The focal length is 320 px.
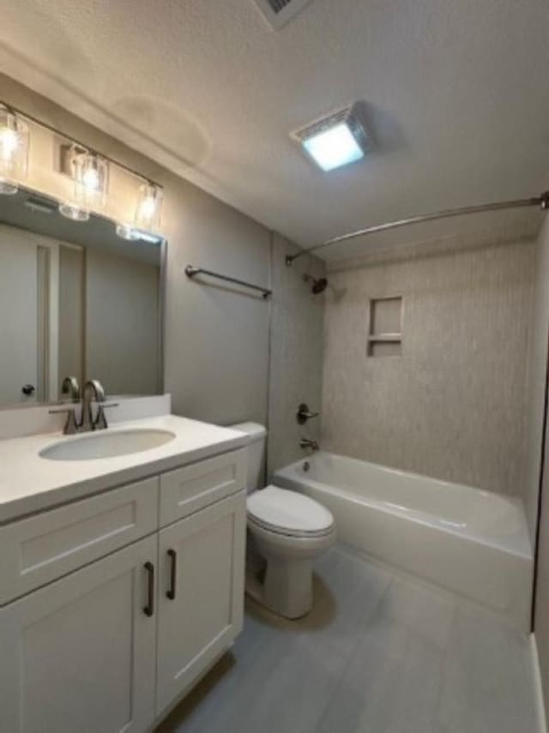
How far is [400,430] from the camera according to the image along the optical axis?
2367 mm

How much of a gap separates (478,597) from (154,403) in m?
1.83

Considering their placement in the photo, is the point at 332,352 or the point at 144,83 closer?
the point at 144,83

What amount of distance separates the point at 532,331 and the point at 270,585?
6.65ft

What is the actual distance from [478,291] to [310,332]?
1.17m

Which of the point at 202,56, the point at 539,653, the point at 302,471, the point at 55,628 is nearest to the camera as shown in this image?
the point at 55,628

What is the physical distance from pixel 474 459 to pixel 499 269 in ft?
4.07

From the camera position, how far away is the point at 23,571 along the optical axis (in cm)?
65

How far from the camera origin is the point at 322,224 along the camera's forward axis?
6.68 ft

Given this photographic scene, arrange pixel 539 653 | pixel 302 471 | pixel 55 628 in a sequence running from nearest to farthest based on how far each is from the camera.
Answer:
pixel 55 628
pixel 539 653
pixel 302 471

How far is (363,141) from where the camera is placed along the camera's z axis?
4.00 ft

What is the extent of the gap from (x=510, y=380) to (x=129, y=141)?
2.40 metres

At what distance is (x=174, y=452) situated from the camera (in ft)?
3.11

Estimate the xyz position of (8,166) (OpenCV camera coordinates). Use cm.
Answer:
(-87, -65, 103)

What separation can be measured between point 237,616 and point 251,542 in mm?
478

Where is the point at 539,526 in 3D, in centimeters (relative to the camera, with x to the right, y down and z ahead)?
(116, 70, 138)

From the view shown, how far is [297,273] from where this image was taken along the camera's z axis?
239cm

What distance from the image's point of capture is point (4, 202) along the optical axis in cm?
105

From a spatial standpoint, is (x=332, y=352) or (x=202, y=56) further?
(x=332, y=352)

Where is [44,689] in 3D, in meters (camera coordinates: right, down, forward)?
(-0.51, 0.72, 0.70)

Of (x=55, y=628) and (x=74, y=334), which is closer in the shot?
(x=55, y=628)

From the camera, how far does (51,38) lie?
0.89m

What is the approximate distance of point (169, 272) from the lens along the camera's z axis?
5.05 ft
